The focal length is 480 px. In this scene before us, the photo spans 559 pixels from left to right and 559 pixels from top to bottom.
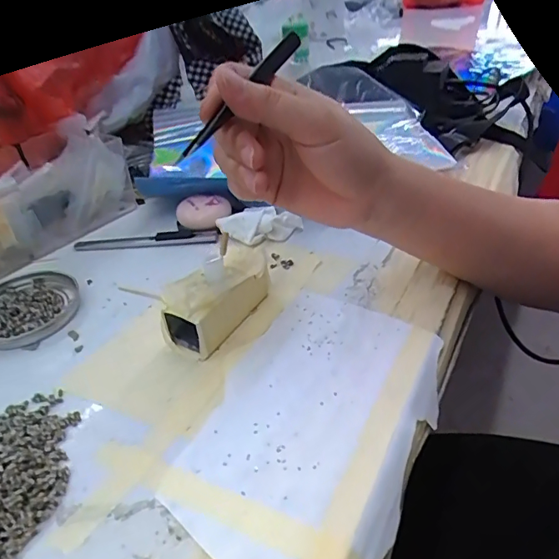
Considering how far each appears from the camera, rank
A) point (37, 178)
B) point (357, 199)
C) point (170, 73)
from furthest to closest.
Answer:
point (170, 73), point (37, 178), point (357, 199)

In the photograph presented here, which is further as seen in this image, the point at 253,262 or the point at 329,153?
the point at 253,262

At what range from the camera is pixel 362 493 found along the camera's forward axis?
22.5 centimetres

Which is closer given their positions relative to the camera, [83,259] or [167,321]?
[167,321]

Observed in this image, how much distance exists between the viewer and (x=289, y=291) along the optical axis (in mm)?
359

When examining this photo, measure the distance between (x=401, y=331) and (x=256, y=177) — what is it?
14.0 cm

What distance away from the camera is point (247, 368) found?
29.4 centimetres

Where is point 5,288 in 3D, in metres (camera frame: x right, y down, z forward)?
(-0.213, 0.007, 0.374)

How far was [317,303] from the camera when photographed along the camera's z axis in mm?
341

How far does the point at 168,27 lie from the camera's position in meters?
0.601

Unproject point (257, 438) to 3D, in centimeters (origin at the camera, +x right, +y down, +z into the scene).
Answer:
(-1.2, 8.4, 25.5)

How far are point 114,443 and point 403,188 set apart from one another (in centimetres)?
21.8

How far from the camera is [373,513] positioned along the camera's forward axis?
0.220 metres

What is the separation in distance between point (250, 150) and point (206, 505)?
17.7cm

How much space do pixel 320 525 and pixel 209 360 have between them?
0.406 feet

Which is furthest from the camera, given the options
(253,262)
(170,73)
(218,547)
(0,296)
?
(170,73)

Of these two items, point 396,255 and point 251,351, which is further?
point 396,255

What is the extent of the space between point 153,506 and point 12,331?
18.0 centimetres

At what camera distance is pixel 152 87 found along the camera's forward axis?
572 millimetres

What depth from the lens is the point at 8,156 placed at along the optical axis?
46.1cm

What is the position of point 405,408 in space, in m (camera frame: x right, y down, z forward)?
(0.068, 0.070, 0.261)

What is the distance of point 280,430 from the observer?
0.258m

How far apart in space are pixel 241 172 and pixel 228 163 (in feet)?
0.041
